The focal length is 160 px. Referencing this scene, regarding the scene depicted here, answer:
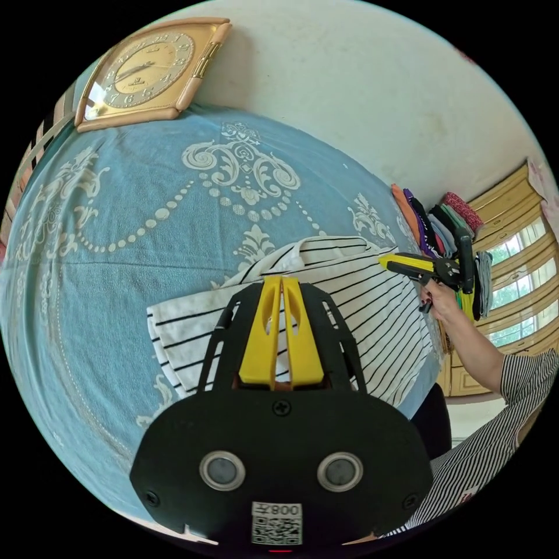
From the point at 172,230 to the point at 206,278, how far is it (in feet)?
0.392

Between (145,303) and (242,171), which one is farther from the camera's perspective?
(242,171)

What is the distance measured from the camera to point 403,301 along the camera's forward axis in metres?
0.535

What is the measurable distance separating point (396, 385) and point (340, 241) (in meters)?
0.483

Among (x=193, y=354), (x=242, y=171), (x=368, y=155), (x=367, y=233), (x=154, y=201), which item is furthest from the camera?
(x=368, y=155)

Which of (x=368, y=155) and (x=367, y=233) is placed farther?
(x=368, y=155)

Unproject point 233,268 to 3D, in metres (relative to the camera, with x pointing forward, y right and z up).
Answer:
(0.296, -0.089, 0.029)

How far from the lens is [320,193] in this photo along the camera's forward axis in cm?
50.3

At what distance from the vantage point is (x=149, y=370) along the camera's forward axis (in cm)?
17.9

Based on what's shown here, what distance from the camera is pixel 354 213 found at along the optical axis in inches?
22.55

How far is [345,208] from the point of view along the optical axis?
0.546 metres

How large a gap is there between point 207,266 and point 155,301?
0.355ft

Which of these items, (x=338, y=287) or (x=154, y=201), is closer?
(x=154, y=201)

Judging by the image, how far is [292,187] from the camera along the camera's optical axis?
1.465 ft

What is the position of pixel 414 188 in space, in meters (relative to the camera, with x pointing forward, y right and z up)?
(1.100, 1.278, 0.916)

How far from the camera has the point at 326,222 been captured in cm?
46.7

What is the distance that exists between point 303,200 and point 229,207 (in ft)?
0.759

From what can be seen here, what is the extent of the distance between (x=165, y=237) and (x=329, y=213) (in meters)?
0.465

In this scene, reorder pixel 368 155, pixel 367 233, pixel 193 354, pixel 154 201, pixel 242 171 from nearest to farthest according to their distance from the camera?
pixel 193 354
pixel 154 201
pixel 242 171
pixel 367 233
pixel 368 155

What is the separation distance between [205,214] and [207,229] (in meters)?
0.039

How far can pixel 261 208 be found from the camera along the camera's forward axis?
0.369m

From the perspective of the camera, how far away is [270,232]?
1.181ft

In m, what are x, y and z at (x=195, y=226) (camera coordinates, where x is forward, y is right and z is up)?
(0.282, -0.168, 0.113)
